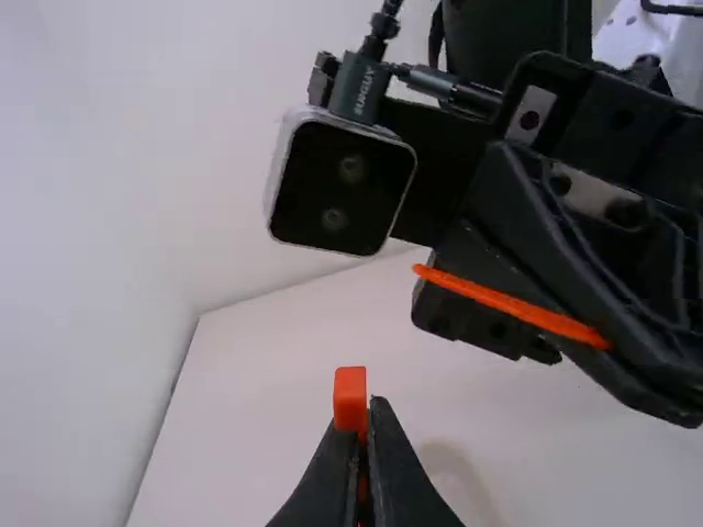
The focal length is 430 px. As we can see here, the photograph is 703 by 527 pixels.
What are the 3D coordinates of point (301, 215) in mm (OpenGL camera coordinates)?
(-19, 17, -138)

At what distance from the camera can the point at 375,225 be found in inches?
5.71

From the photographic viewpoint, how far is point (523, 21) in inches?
7.31

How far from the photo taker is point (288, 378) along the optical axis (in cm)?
66.4

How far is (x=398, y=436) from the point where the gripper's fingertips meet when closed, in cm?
2.2

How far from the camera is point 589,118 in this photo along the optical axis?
0.442 ft

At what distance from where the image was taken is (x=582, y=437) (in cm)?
44.7

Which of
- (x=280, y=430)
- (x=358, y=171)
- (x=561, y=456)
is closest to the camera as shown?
(x=358, y=171)

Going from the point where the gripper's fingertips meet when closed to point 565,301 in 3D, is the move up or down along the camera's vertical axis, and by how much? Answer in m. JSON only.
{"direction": "up", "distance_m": 0.027}

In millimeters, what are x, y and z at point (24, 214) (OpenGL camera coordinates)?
(-417, 66, -526)

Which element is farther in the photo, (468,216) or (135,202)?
(135,202)

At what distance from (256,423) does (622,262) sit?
1.842ft

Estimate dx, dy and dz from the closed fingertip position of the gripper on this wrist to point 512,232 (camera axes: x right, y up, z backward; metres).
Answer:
(0.040, 0.044, -0.019)

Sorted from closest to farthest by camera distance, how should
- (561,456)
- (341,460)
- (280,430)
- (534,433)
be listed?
(341,460) → (561,456) → (534,433) → (280,430)

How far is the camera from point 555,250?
9.7cm

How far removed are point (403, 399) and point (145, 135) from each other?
664 millimetres

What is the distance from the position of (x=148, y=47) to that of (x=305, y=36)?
10.83 inches

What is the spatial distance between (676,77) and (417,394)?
0.44m

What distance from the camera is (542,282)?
0.330 ft

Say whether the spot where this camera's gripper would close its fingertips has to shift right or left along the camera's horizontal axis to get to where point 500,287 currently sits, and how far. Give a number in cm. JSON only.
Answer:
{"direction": "right", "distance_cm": 3.6}

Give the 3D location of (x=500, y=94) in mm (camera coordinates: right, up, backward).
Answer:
(55, 69, -170)

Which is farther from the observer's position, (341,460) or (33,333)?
(33,333)

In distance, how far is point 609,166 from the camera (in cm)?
13.8

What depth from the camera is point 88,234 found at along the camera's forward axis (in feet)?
2.12

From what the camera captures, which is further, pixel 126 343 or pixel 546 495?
pixel 126 343

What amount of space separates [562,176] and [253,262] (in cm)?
85.9

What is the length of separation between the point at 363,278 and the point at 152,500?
1.752 feet
